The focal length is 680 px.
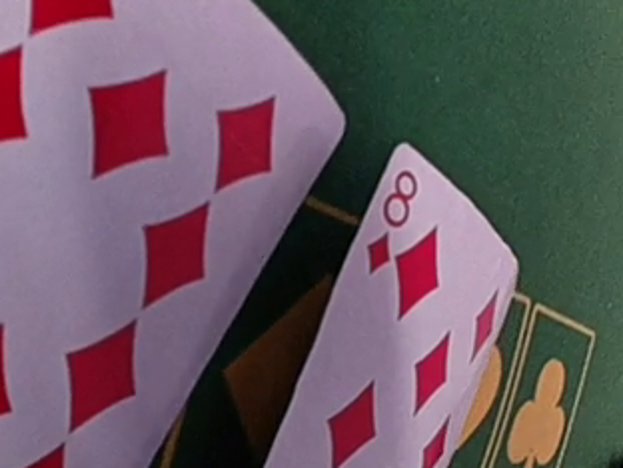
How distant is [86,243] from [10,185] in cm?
1.1

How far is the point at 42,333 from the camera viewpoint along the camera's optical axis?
2.84 inches

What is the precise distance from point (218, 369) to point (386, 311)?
0.091 feet

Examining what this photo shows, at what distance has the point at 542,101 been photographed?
14.8 centimetres

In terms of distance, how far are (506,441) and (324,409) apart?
0.073 metres

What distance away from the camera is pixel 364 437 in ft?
0.352

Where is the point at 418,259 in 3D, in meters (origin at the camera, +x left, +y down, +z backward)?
(-0.017, 0.004, -0.108)

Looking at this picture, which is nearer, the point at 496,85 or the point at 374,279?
the point at 374,279

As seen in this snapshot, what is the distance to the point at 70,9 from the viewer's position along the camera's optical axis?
0.071 metres

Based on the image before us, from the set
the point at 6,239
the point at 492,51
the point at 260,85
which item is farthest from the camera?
the point at 492,51

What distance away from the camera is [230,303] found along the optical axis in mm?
92

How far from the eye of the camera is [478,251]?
120mm

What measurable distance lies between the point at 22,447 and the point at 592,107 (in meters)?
0.155

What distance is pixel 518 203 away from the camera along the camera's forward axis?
5.65 inches

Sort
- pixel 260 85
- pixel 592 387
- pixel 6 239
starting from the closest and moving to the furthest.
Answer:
pixel 6 239 → pixel 260 85 → pixel 592 387

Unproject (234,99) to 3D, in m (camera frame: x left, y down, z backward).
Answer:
(0.010, -0.018, -0.088)

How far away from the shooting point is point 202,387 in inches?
3.60

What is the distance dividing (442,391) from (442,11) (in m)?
0.069

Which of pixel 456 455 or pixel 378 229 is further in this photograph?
pixel 456 455

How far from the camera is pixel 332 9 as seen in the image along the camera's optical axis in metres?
0.101

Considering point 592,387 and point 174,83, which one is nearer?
point 174,83

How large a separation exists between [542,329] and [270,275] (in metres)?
0.088

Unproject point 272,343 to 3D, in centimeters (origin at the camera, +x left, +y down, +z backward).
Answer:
(0.6, 1.6, -9.9)
